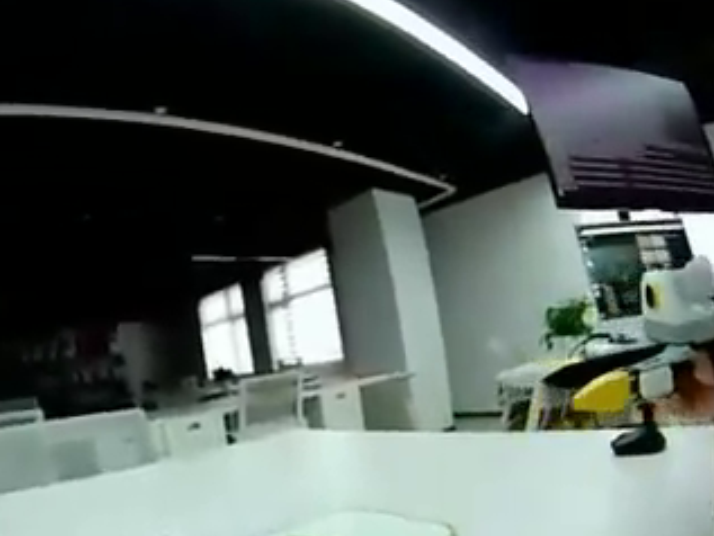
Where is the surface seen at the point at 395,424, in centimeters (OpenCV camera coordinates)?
(40.2, 145.9, 438.8)

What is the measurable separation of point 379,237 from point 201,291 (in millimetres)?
1924

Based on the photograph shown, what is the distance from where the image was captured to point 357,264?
5.038 metres

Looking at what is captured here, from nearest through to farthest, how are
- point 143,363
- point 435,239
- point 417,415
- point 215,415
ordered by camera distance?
point 215,415 → point 143,363 → point 417,415 → point 435,239

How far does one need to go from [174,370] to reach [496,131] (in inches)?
156.06

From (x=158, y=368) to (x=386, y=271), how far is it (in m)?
2.402

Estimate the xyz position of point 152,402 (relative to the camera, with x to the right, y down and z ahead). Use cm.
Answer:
(-181.3, 117.5, 383.7)

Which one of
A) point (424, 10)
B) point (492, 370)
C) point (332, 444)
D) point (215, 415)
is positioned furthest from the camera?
point (492, 370)

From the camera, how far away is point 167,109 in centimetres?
278.8

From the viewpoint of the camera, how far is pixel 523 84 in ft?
3.102

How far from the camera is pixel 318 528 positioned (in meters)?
0.502

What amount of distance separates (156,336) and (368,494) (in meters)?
3.998

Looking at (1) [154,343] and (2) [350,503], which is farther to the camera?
(1) [154,343]

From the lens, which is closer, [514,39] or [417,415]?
[514,39]

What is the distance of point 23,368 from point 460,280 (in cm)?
461.5

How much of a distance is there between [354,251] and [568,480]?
453.5 cm

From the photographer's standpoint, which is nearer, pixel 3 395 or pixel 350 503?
pixel 350 503

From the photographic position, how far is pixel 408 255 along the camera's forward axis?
197.29 inches

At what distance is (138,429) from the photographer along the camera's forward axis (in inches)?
43.81

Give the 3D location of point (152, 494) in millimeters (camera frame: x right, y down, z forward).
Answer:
(-367, 412, 742)

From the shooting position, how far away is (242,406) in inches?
104.23

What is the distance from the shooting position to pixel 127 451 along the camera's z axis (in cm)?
106.8

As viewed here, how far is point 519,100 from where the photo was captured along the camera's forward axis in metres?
3.213
